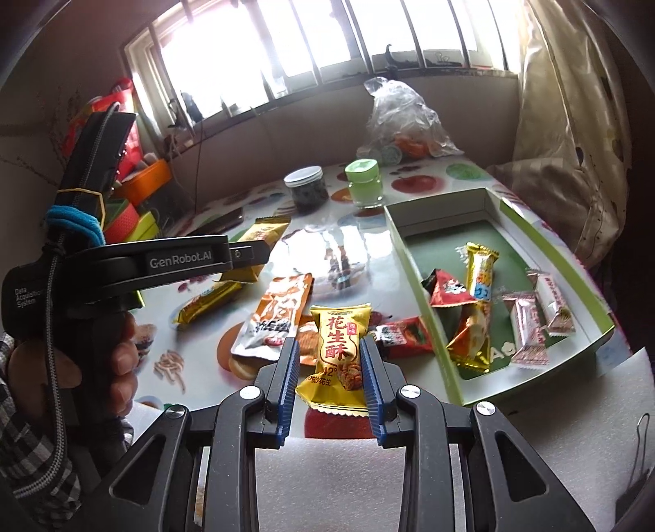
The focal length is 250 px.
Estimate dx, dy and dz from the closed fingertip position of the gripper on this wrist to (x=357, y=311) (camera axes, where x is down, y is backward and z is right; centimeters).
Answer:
(-1.8, -1.5, 1.7)

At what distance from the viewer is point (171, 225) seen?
2.238ft

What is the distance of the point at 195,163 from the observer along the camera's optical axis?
644 millimetres

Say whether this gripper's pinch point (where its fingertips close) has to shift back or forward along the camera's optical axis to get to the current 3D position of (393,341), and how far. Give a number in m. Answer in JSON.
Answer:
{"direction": "forward", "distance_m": 0.053}

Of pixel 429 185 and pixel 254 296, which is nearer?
pixel 254 296

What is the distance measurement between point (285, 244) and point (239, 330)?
15.5 centimetres

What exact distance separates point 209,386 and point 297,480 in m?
0.13

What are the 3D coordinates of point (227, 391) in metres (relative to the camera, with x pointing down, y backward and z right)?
(0.105, -0.205, -0.093)

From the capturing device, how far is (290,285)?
11.22 inches

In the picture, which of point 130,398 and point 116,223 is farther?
point 116,223

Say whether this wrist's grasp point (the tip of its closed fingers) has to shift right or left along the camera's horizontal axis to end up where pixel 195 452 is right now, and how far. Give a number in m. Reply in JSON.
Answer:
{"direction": "left", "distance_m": 0.043}

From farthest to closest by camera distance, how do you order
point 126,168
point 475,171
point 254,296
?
point 126,168 > point 475,171 > point 254,296

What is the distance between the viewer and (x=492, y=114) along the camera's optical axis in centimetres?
47.7

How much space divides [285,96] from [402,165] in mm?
370

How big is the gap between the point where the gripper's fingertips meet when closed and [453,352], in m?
0.10

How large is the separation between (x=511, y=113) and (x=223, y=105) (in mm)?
836

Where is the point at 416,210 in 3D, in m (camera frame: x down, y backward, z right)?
(-0.085, -0.295, 0.113)

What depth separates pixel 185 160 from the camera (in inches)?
25.11

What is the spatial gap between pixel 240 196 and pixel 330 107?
34.4 centimetres

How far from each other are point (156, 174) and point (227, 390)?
0.70m

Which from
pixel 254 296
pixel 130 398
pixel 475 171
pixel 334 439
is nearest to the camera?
pixel 130 398

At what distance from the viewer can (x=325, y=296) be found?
0.26 meters

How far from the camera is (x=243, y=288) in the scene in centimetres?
31.4

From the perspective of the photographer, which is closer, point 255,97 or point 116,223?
point 116,223

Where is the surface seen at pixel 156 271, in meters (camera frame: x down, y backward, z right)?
(-0.003, -0.084, -0.068)

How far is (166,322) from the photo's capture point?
312 mm

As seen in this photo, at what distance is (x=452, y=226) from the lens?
28.2cm
